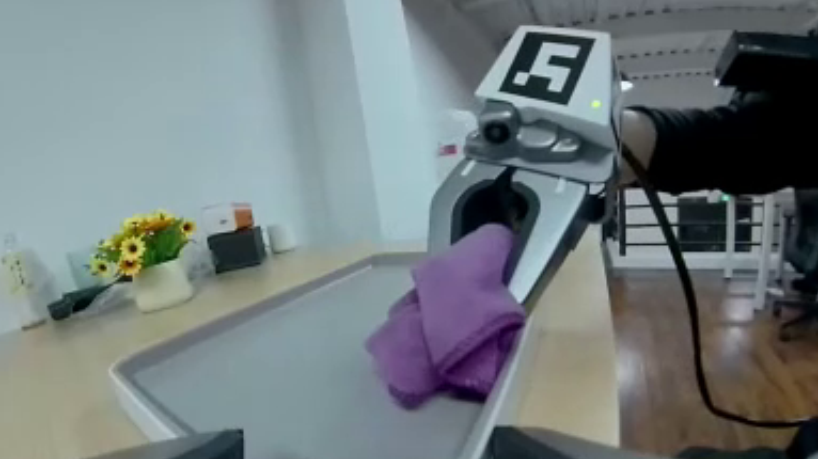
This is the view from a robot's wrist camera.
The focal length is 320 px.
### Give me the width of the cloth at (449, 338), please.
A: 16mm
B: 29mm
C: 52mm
C

